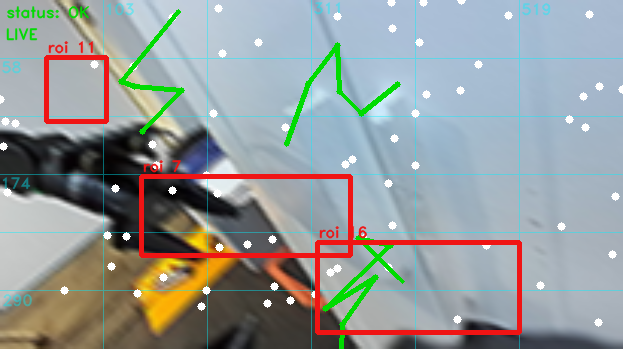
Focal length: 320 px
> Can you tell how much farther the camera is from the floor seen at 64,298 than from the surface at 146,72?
2.2 ft.
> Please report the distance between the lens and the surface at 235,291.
5.3 ft.
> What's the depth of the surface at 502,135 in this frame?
0.5 ft.
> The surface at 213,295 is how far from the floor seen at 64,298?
4.5 ft.
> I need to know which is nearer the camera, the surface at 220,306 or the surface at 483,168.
The surface at 483,168.
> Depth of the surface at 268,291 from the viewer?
5.0 ft.
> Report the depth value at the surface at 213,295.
5.5 ft.
